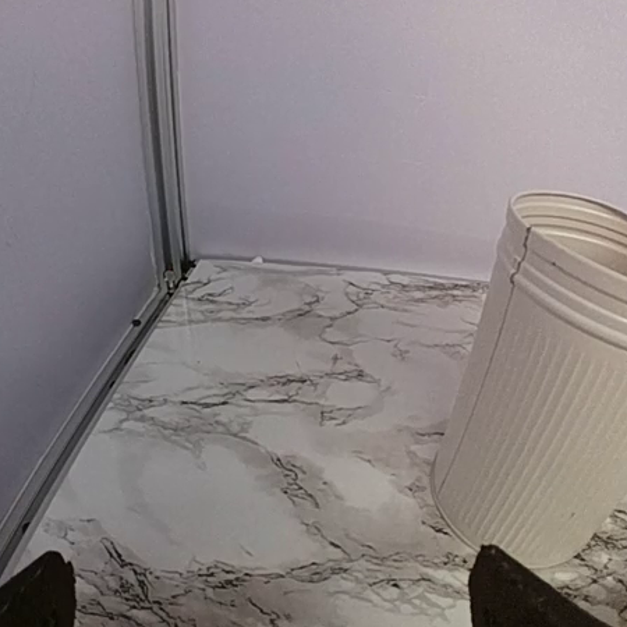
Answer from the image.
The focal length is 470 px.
The approach depth from the fingertips to the ribbed cream plastic tub at <564, 397> is about 2.4 inches.
Relative to where the gripper currently aims, the ribbed cream plastic tub at <564, 397> lies 4.2 inches to the right and 0.3 inches up.
